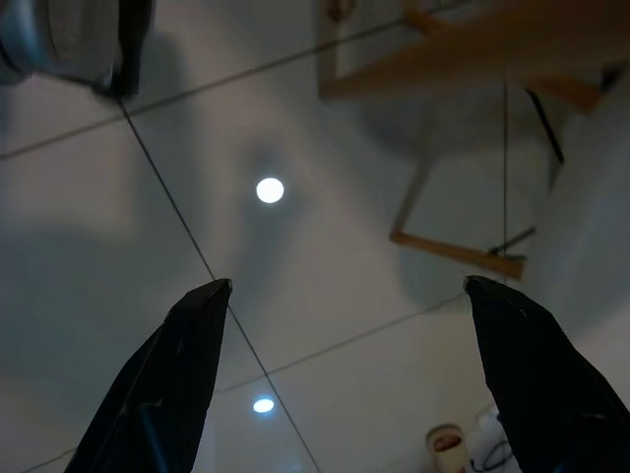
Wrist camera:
Measured from the camera, the farther of the point at (431, 232) and the point at (485, 341) is the point at (431, 232).
Of the point at (403, 420) and the point at (190, 373), the one in front from the camera's view is the point at (190, 373).
The camera's distance to the point at (295, 161) comes out to 65.3 centimeters.
Measured from the camera, the point at (274, 425) is 88.9 centimeters away.
The point at (323, 342) is at a depth of 84.3 centimeters.
The segment joining the point at (274, 425) and the point at (431, 232) has a length of 54.8 centimeters.
